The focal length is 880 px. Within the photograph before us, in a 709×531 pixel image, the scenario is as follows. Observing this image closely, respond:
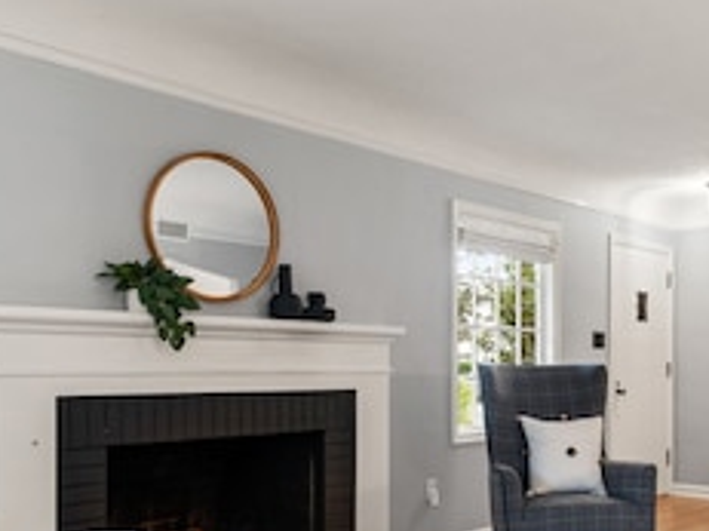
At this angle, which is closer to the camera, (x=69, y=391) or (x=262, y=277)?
(x=69, y=391)

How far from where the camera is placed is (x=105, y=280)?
3716 mm

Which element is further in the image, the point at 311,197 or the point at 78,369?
the point at 311,197

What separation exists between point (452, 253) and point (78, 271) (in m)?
2.14

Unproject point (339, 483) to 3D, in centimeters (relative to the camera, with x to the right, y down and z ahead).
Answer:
(-6, 105, 421)

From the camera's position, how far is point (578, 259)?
19.6 ft

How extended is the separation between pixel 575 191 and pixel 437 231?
1391 millimetres

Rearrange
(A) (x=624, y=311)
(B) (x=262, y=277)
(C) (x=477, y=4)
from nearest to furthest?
(C) (x=477, y=4), (B) (x=262, y=277), (A) (x=624, y=311)

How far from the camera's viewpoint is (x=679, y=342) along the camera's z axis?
6.83 m

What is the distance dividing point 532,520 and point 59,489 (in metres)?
1.90

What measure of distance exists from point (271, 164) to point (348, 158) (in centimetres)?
47

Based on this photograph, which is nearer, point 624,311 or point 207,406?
point 207,406

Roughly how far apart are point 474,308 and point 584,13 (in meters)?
2.31

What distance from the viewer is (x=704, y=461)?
662 cm

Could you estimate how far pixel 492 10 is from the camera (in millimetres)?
3374

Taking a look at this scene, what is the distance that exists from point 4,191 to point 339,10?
1359 millimetres

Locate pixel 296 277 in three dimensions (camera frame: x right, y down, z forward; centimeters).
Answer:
(-25, 8, 437)

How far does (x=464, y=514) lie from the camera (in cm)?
498

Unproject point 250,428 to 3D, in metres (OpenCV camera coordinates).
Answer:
(-0.43, 0.72, 3.91)

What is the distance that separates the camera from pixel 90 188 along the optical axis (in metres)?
3.71

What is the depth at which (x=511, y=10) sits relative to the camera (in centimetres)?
336

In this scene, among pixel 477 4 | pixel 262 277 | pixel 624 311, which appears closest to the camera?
pixel 477 4

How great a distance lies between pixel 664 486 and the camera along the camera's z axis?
6744 mm
